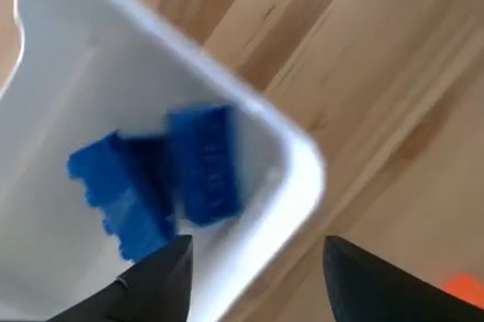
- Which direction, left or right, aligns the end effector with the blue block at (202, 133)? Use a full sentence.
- For alignment with the blue block at (202, 133), the direction of travel is left.
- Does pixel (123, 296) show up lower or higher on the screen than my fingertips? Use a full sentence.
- Pixel (123, 296) is lower in the picture.
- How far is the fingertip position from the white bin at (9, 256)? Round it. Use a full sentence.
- The white bin is located 8 inches from the end effector's fingertips.
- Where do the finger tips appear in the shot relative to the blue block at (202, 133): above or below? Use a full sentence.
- The finger tips appear below the blue block at (202, 133) in the shot.
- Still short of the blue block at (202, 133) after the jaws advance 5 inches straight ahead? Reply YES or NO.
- NO.
